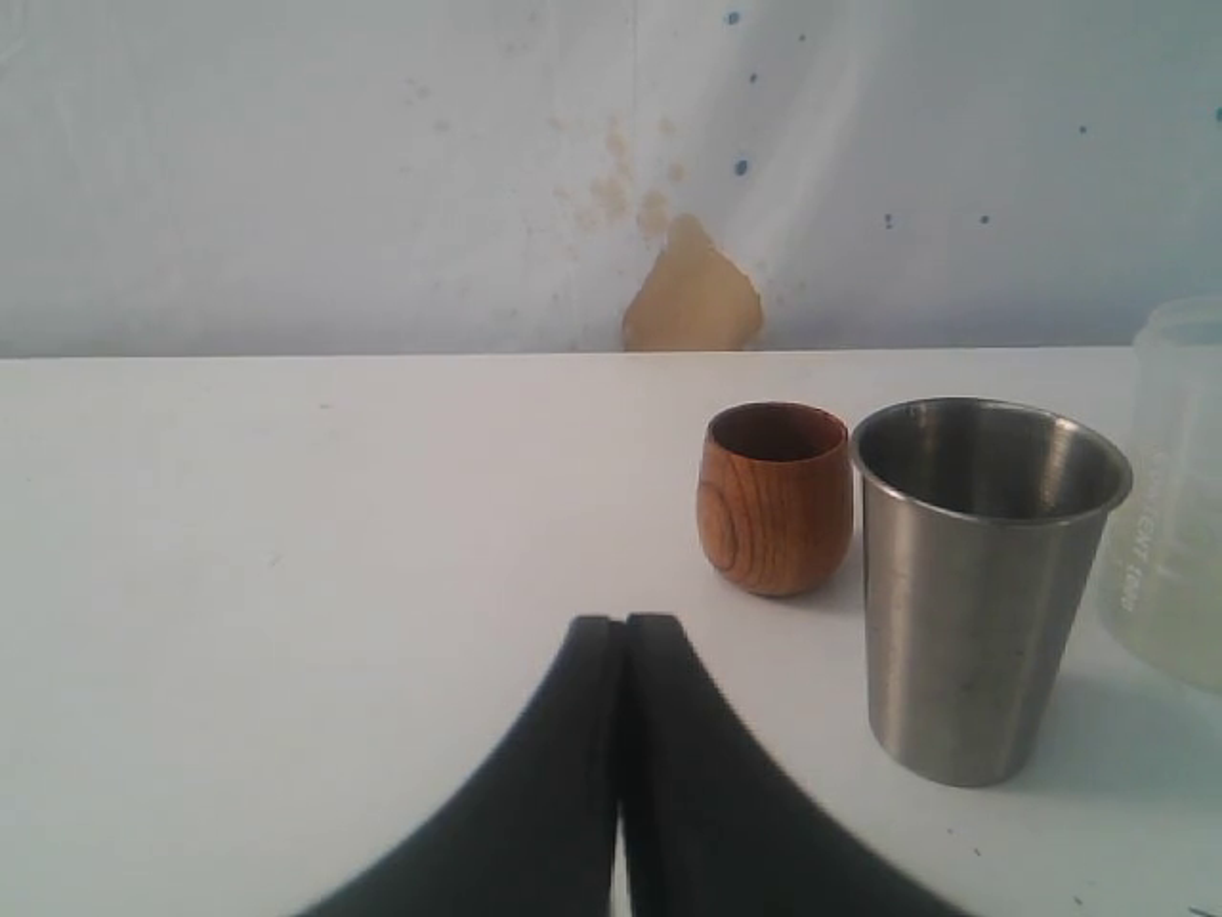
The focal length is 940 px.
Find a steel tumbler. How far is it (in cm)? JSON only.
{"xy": [984, 572], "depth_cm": 29.4}
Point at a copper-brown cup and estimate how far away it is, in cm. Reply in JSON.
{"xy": [772, 497], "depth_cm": 40.6}
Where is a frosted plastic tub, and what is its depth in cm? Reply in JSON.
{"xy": [1184, 497], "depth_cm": 36.3}
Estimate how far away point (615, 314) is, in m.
0.744
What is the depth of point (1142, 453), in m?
0.380
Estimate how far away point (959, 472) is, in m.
0.358
